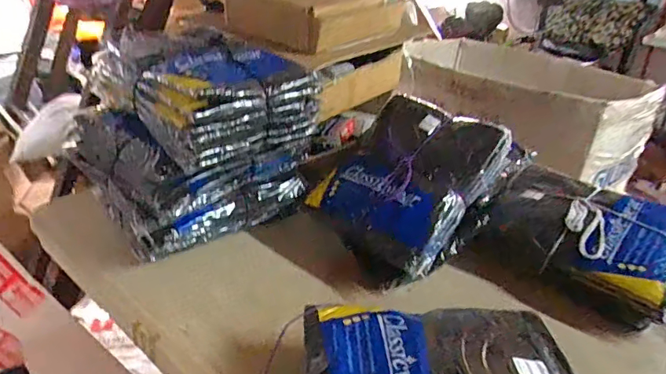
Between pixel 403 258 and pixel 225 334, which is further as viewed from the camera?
pixel 403 258

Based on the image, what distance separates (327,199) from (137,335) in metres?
0.33

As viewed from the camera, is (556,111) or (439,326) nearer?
(439,326)

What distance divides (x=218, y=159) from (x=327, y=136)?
0.39 meters

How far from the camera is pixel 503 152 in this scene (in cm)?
76.3

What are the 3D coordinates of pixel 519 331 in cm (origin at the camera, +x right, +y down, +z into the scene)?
(20.7, 16.0, 52.5)

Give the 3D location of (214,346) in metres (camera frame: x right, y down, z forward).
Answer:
(-0.142, 0.191, 0.566)

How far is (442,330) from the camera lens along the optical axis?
1.643 feet

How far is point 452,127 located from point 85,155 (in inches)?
21.84

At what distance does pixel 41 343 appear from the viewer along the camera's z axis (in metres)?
0.72

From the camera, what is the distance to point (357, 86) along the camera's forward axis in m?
0.92

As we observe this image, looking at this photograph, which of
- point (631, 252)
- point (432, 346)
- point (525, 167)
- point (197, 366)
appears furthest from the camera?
point (525, 167)

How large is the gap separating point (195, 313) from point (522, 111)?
947mm

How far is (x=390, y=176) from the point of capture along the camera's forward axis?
28.75 inches

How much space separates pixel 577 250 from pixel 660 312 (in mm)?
123

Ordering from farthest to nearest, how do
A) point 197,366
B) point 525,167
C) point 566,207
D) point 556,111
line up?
point 556,111, point 525,167, point 566,207, point 197,366

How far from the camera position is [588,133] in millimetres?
1050

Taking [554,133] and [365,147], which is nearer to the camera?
[365,147]

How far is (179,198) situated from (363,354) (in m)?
0.31

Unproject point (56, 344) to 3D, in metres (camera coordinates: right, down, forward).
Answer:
(-0.419, 0.239, 0.716)

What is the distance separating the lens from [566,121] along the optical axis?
42.22 inches

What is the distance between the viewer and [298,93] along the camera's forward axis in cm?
64.6

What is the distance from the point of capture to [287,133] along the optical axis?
0.68 meters
